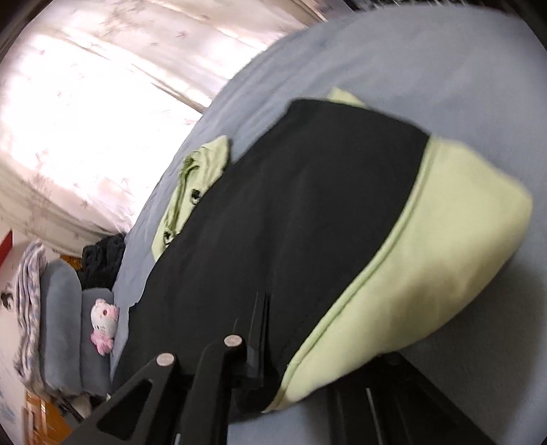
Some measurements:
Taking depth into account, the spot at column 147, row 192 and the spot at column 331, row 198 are 1.390 meters apart.
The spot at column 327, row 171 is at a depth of 0.155 meters.
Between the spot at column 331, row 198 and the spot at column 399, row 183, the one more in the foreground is the spot at column 399, row 183.
